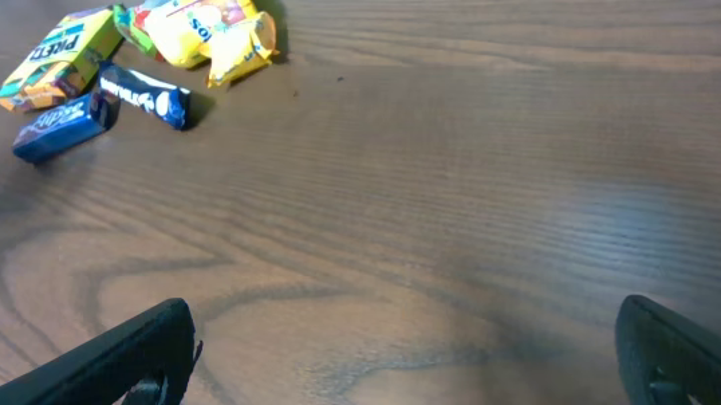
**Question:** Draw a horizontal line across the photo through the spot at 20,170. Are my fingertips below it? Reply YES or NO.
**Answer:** YES

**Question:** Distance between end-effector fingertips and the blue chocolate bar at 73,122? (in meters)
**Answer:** roughly 0.408 m

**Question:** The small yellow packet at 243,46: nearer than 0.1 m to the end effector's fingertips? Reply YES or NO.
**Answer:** NO

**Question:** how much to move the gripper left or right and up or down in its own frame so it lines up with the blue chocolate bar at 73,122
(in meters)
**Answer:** left by 0.286 m, down by 0.045 m

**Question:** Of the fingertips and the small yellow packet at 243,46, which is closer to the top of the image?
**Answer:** the small yellow packet at 243,46

